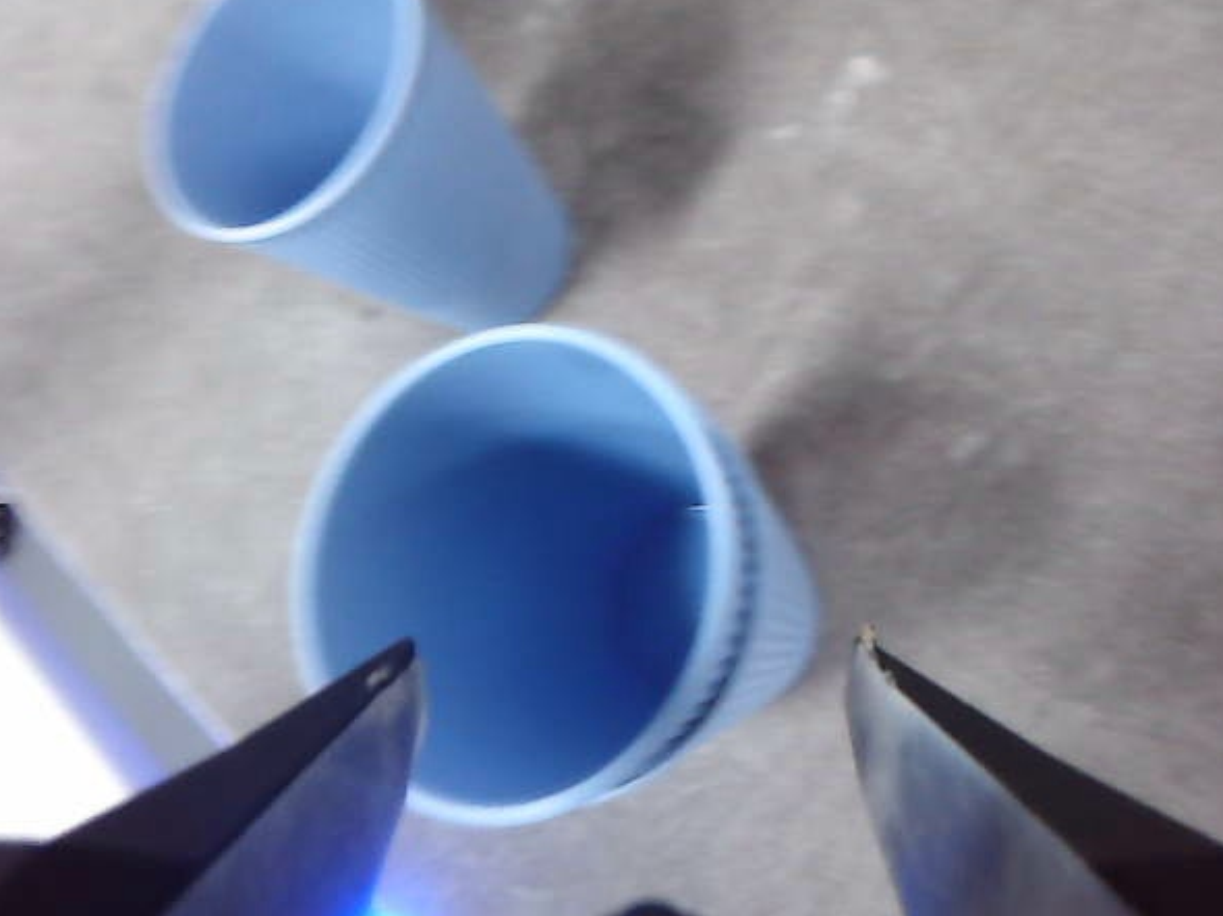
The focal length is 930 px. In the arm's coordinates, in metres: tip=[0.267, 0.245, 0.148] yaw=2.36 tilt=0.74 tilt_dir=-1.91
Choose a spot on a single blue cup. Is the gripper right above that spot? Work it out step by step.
Single blue cup: at (311, 135)
Going straight down, the gripper lands at: (811, 713)
Offset right in the picture ≈ -0.130 m
Offset up in the picture ≈ 0.165 m
Picture right, in the arm's axes = (cos(yaw), sin(yaw)) = (cos(2.36), sin(2.36)) = (-0.710, 0.704)
Picture up, in the arm's axes = (-sin(yaw), cos(yaw)) = (-0.704, -0.710)
Move = offset right · picture right + offset up · picture up = -0.130 · (-0.710, 0.704) + 0.165 · (-0.704, -0.710) = (-0.024, -0.209) m
New position = tip + move = (0.267, 0.245) + (-0.024, -0.209) = (0.243, 0.036) m
Distance to move = √((-0.024)² + (-0.209)²) = 0.210 m
Lined up (within 0.02 m)? 0.210 ≥ 0.02, so no
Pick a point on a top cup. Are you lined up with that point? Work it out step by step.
Top cup: at (423, 187)
Going straight down, the gripper lands at: (811, 713)
Offset right in the picture ≈ -0.077 m
Offset up in the picture ≈ 0.124 m
Picture right, in the arm's axes = (cos(yaw), sin(yaw)) = (cos(2.36), sin(2.36)) = (-0.710, 0.704)
Picture up, in the arm's axes = (-sin(yaw), cos(yaw)) = (-0.704, -0.710)
Move = offset right · picture right + offset up · picture up = -0.077 · (-0.710, 0.704) + 0.124 · (-0.704, -0.710) = (-0.033, -0.142) m
New position = tip + move = (0.267, 0.245) + (-0.033, -0.142) = (0.234, 0.103) m
Distance to move = √((-0.033)² + (-0.142)²) = 0.146 m
Lined up (within 0.02 m)? 0.146 ≥ 0.02, so no
